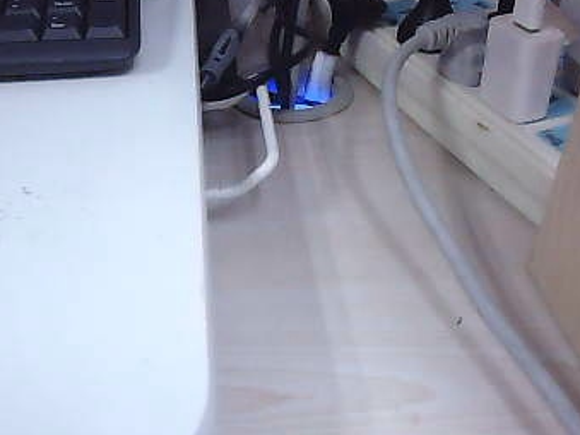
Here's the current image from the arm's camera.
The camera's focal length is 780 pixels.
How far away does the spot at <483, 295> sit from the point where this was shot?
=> 29.6 centimeters
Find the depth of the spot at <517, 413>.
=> 28.0 centimeters
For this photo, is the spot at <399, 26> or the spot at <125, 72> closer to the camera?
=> The spot at <125, 72>
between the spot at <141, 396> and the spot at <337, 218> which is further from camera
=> The spot at <337, 218>
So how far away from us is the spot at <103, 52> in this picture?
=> 35.0 centimeters
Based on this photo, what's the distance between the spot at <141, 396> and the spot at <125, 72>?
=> 20.1 centimeters
